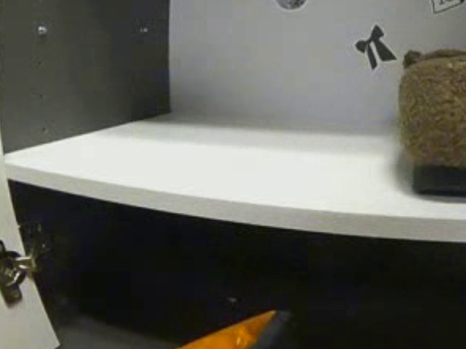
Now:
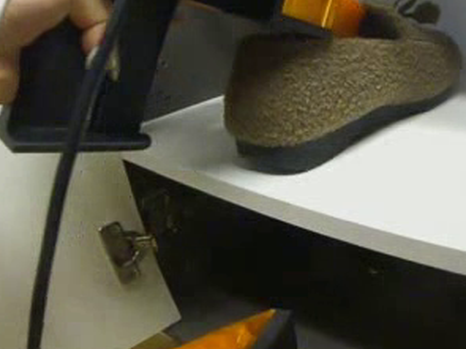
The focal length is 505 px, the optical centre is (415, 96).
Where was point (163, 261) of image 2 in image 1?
[41, 284]
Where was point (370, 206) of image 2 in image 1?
[252, 193]
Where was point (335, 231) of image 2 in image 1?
[226, 213]
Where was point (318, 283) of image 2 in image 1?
[182, 308]
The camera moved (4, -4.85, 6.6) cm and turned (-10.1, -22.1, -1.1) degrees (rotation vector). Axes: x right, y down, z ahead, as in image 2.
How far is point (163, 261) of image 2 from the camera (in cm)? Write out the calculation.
In image 1: (41, 284)
Lens distortion: too large to triangulate
Depth by eye ≈ 37.6 cm
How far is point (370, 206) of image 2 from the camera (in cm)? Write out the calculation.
In image 1: (252, 193)
Lens distortion: too large to triangulate
Depth by eye ≈ 23.7 cm
